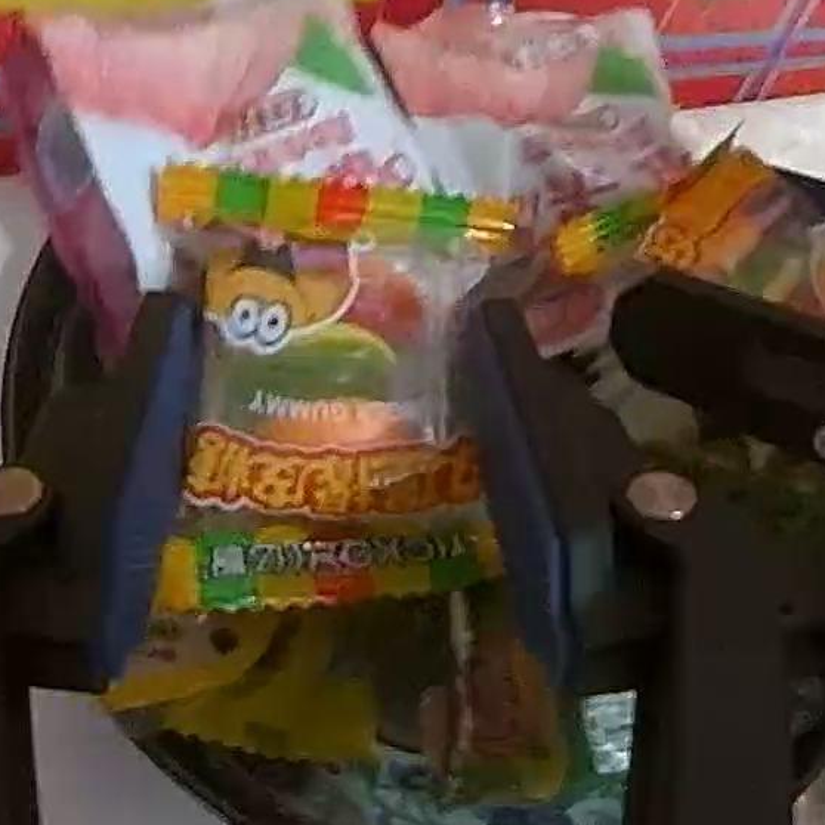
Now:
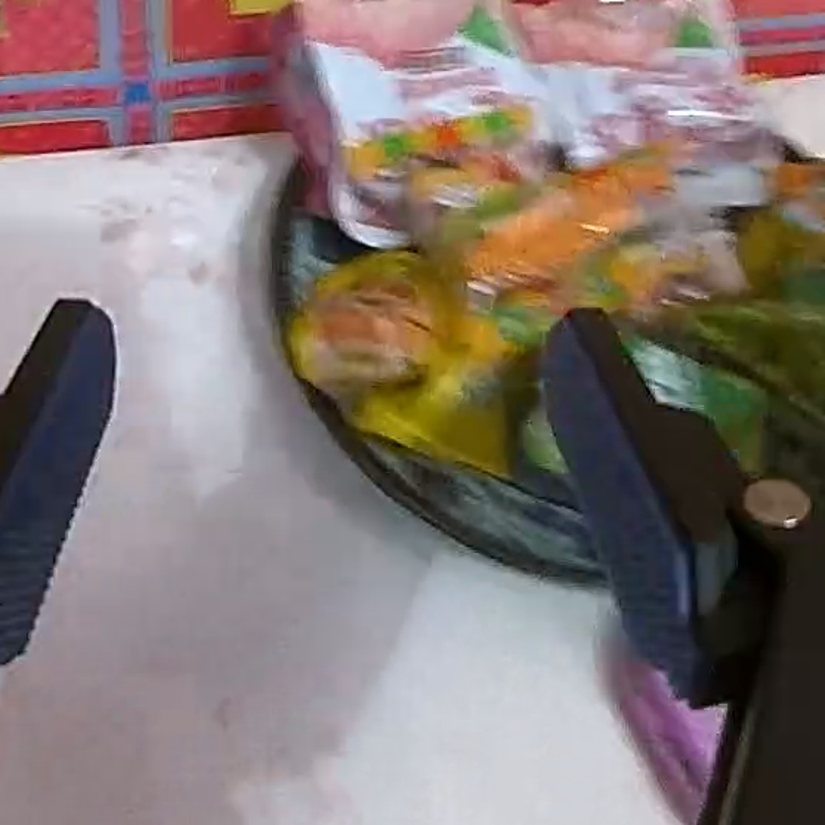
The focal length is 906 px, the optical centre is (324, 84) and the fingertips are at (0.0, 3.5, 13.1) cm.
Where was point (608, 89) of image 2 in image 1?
[516, 157]
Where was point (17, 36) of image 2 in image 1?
out of view
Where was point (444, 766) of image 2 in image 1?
out of view
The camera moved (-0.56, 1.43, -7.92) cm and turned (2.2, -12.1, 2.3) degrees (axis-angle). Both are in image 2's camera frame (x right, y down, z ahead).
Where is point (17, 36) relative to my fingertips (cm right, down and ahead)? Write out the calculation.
Match in image 1: out of view, so can't triangulate
Depth by eye ≈ 24.5 cm
Right of the camera ≈ -8.7 cm
Down from the camera ≈ -1.4 cm
Offset = (right, down, depth) - fingertips = (-8.7, -1.4, 24.5) - (0.0, 3.5, 13.1) = (-8.7, -4.9, 11.4) cm
Between the fingers? no
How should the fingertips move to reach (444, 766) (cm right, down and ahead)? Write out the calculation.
Match in image 1: out of view, so can't triangulate
Depth by eye ≈ 13.4 cm
Right of the camera ≈ 2.2 cm
Down from the camera ≈ 12.8 cm
Offset = (right, down, depth) - fingertips = (2.2, 12.8, 13.4) - (0.0, 3.5, 13.1) = (2.2, 9.3, 0.3) cm
Between the fingers? no
